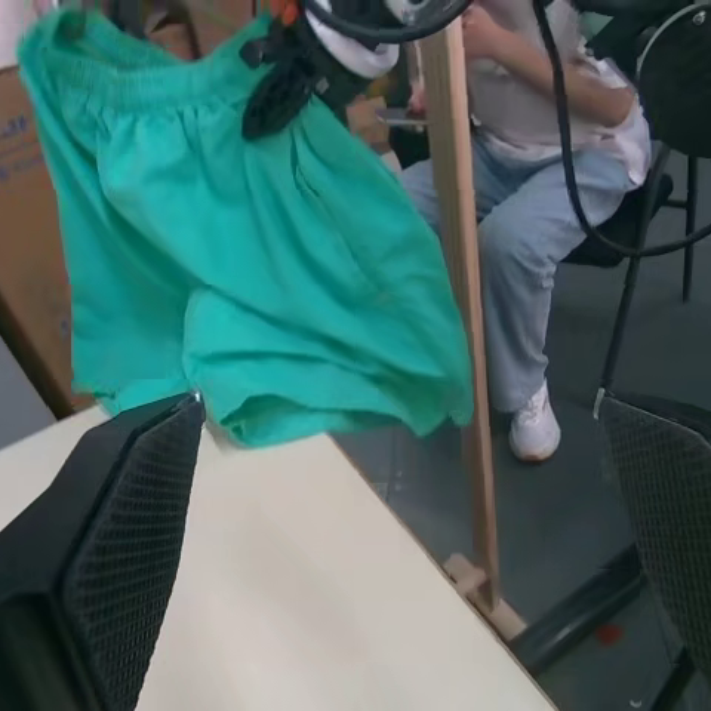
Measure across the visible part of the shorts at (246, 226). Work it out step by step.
True size ~ 25.1 cm
Edge pixels: (217, 49), (283, 442)
Apparent size = sqrt((283 - 217)**2 + (442 - 49)**2) = 399 px
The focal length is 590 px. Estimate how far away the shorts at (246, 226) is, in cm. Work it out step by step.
Depth = focal length * true size / apparent size = 590 * 25.1 / 399 = 37.1 cm
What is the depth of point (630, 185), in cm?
123.4
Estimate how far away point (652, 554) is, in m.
0.088
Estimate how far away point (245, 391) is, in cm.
37.2
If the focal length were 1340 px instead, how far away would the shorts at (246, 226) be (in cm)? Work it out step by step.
Depth = focal length * true size / apparent size = 1340 * 25.1 / 399 = 84.3 cm
